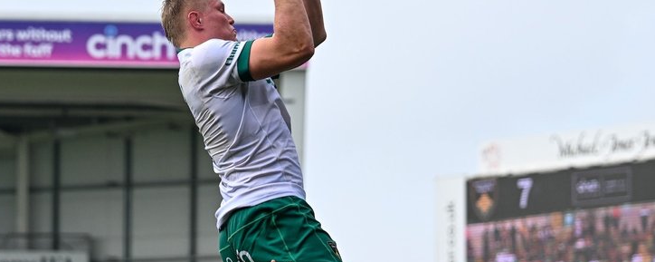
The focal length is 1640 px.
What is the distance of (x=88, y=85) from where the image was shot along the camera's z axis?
30327 mm

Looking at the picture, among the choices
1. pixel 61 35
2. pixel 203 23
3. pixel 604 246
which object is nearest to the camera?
pixel 203 23

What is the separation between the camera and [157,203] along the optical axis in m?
34.9

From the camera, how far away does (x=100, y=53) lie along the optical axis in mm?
27997

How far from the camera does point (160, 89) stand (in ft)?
99.9

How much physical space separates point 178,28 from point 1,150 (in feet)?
103

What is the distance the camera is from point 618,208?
23.7m

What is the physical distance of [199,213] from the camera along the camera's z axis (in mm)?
34365

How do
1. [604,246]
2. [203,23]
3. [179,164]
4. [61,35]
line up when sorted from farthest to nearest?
[179,164], [61,35], [604,246], [203,23]

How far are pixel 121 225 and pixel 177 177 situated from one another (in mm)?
1692

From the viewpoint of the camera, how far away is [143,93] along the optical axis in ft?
100.0

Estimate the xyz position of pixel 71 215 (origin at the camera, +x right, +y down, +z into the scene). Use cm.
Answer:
(-557, 183, 3544)

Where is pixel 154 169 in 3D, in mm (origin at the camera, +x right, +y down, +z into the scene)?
(-3692, 810, 34887)

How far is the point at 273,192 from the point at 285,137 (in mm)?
238

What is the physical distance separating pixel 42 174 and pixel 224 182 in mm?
30864

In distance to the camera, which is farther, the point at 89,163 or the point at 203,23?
the point at 89,163

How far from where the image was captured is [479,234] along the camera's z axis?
25963mm

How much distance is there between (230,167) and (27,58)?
2296cm

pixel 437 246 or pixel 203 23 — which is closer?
pixel 203 23

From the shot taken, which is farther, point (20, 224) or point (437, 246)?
point (20, 224)

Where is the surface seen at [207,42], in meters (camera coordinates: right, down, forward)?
(-0.39, -0.29, 5.35)

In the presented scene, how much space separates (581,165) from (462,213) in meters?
2.46

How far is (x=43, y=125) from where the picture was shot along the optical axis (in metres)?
35.1
